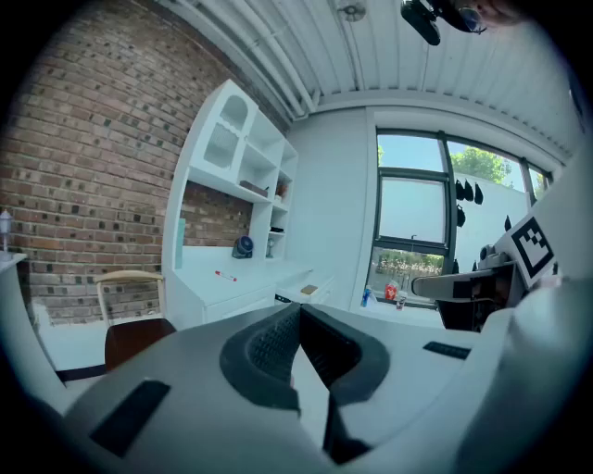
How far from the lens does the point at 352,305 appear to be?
122.6 centimetres

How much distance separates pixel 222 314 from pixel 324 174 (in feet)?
4.762

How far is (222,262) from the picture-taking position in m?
0.868

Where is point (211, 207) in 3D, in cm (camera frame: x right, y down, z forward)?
(-67.0, -21.1, 98.3)

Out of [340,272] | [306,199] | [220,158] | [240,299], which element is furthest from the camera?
[306,199]

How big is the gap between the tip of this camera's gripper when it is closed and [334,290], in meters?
1.321

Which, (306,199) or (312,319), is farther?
(306,199)

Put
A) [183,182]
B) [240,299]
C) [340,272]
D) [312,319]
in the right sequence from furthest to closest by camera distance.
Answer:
1. [340,272]
2. [183,182]
3. [240,299]
4. [312,319]

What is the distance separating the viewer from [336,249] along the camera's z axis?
1307 mm

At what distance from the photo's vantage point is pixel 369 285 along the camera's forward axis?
4.871ft

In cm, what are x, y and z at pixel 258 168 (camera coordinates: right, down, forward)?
(-36.6, -61.8, 119.5)

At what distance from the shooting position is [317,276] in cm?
121.9

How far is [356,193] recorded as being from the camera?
129.3 cm

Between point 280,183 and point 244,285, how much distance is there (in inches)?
42.24

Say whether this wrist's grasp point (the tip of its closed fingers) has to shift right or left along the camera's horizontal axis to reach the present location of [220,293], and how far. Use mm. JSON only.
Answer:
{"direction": "left", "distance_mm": 296}

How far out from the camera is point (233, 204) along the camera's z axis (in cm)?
116.5

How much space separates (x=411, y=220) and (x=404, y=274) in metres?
0.621

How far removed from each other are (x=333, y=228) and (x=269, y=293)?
90.0cm

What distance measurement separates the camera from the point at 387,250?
1435 mm

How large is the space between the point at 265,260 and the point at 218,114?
1.099 m

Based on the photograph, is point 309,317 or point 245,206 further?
point 245,206

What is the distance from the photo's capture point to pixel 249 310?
539mm

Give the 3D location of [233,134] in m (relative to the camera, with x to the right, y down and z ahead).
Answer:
(-0.397, -0.616, 0.707)

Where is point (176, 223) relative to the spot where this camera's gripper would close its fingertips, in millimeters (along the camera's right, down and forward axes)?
(-579, -107, 429)

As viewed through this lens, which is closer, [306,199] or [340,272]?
[340,272]

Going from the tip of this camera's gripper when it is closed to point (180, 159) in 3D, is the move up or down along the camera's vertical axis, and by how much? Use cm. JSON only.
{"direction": "up", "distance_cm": 49.8}

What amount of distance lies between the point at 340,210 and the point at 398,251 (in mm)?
850
